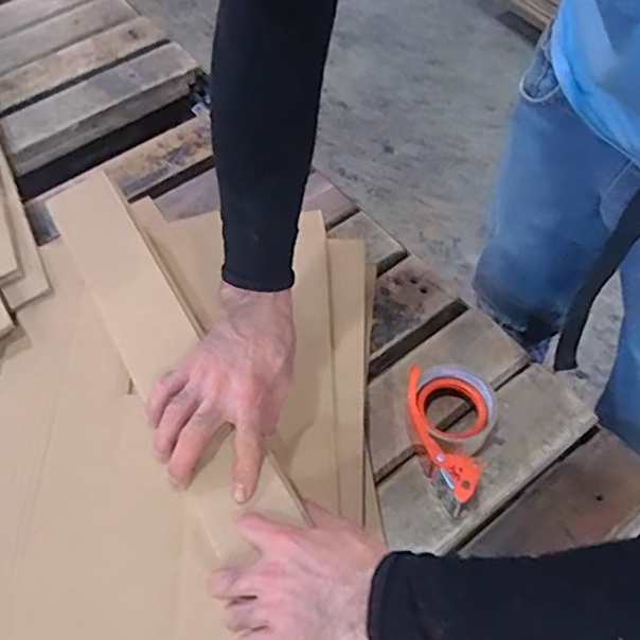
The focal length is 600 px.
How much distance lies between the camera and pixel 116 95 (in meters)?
0.937

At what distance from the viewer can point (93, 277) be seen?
63.5cm

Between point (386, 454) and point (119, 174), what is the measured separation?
53.3 centimetres

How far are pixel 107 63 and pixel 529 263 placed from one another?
2.446ft

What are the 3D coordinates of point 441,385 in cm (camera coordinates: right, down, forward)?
(12.7, 6.8, 62.8)

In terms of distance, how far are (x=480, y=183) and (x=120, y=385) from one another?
1.192 metres

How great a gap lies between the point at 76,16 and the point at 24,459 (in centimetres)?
82.3

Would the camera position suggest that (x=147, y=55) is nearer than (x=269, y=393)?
No

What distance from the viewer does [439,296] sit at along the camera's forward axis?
71.8 centimetres

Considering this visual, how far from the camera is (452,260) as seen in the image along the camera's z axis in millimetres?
1420

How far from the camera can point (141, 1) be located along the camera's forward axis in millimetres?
2018

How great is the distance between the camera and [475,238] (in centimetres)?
143.0

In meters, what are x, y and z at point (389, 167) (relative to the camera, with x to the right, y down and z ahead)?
(0.184, -0.404, 1.600)

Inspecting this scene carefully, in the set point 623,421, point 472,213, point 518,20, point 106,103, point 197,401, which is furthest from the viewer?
point 518,20

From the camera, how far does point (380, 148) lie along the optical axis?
5.347 feet

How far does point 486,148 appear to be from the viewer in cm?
162.3

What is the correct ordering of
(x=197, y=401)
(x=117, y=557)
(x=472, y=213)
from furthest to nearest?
(x=472, y=213)
(x=117, y=557)
(x=197, y=401)

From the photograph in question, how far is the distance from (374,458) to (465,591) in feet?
0.903

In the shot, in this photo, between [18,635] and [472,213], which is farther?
[472,213]

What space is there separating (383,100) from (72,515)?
1.450 meters

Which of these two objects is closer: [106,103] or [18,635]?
[18,635]

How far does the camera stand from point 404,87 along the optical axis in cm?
173.1

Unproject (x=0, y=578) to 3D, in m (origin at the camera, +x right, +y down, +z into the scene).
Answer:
(-0.278, 0.225, 0.524)
